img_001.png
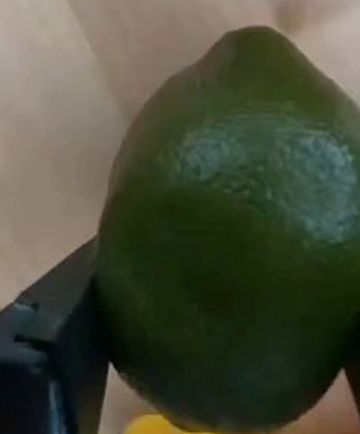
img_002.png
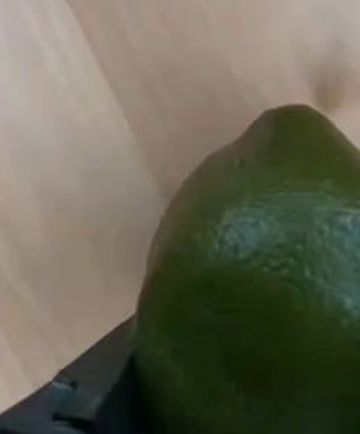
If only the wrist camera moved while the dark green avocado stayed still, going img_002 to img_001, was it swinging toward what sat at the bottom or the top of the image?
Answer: the bottom
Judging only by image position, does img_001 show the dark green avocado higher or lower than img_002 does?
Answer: higher
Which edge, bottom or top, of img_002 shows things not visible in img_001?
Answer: top
